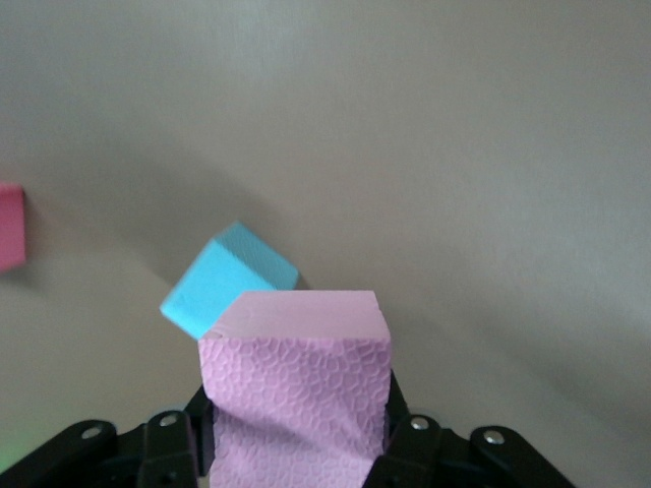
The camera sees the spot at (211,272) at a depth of 9.4 inches.
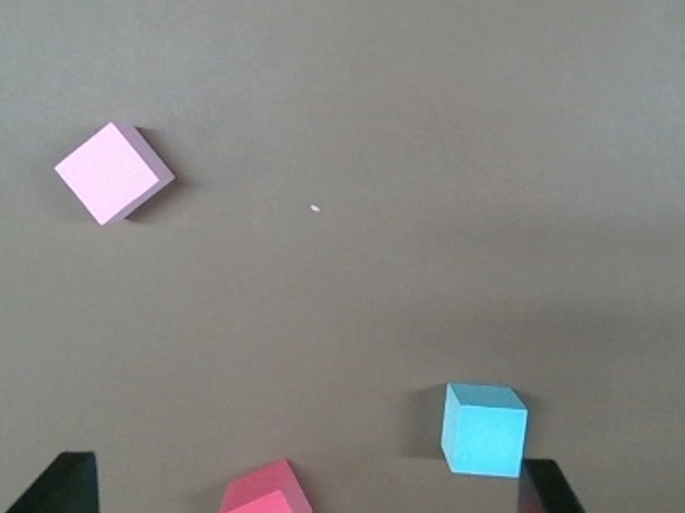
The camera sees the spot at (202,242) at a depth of 25.4 inches.
